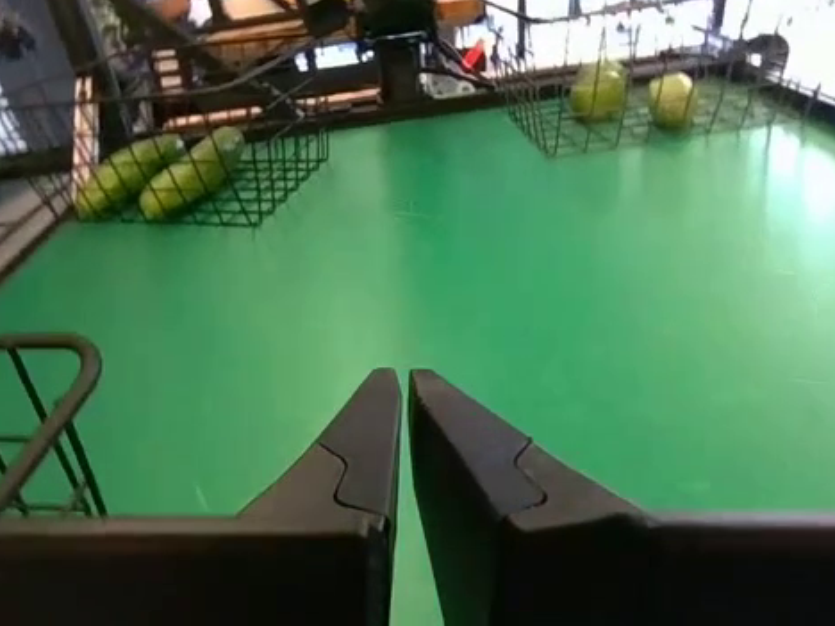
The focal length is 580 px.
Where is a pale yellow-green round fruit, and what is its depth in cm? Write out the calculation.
Position in the image: (673, 93)
Edge pixels: (673, 74), (673, 129)
Size in pixels = 129 - 74 = 55 px
Physical size: about 5.4 cm
Depth = focal length * physical size / size in pixels = 580 * 5.4 / 55 = 56.9 cm
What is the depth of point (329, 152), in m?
0.65
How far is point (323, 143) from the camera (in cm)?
67.9
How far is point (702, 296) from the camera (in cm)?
33.8
